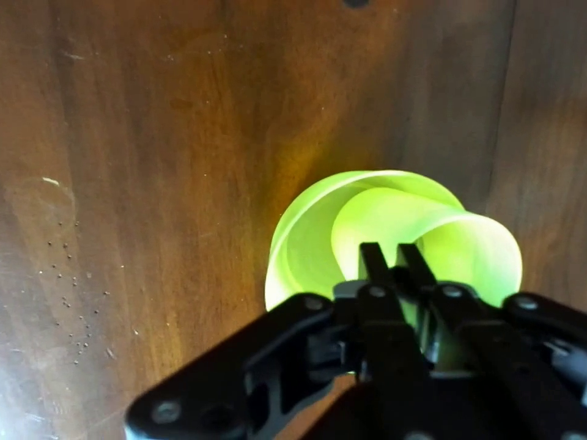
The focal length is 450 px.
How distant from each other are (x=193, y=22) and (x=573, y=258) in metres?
0.313

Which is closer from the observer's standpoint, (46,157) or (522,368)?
(522,368)

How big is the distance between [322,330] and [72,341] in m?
0.200

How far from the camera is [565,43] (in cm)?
26.9

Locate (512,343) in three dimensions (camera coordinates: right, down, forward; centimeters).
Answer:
(4.7, 2.7, 9.5)

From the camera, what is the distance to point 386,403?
0.252 feet

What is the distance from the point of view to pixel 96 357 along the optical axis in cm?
26.7

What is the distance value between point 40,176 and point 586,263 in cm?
37.4

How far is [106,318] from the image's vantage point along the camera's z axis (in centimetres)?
26.0

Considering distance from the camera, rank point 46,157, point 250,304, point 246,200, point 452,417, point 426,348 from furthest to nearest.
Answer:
point 250,304 > point 246,200 > point 46,157 > point 426,348 > point 452,417

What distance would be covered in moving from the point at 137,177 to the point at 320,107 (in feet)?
0.341

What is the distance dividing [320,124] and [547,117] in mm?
154

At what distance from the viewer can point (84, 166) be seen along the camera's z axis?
0.749 feet

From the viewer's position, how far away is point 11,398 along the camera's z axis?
0.862 feet

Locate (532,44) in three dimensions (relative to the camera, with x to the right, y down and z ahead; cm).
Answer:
(14.3, -10.5, 26.4)

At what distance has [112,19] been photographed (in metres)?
0.209

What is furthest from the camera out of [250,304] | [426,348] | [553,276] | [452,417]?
[553,276]

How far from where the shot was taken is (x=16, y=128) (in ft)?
0.706

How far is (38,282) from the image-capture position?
24.3cm

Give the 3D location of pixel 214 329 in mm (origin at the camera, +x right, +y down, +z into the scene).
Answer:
(-49, 68, 281)

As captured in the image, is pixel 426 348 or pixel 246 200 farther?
pixel 246 200

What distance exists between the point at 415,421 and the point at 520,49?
261 millimetres
